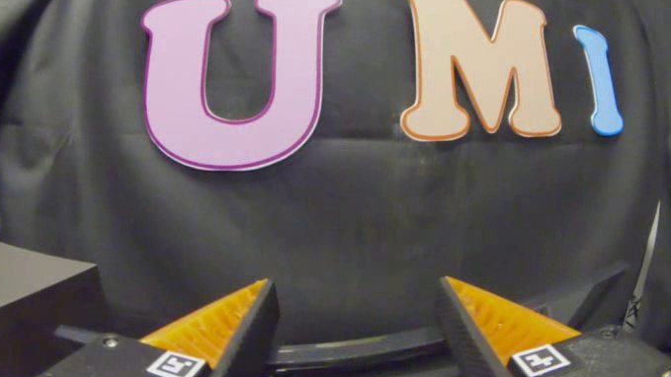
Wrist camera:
Give the depth of the black cloth wall at (356, 221) relative to the camera. Answer in centimetres.
Answer: 43.5 cm
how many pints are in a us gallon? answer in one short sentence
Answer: there are 8 us pints in a us gallon.
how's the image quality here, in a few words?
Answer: a bit soft and grainy
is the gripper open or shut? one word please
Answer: open
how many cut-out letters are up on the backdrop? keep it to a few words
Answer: three letters
what is distance of point (231, 62) to the camera
Answer in centimetres.
Answer: 40.4 cm
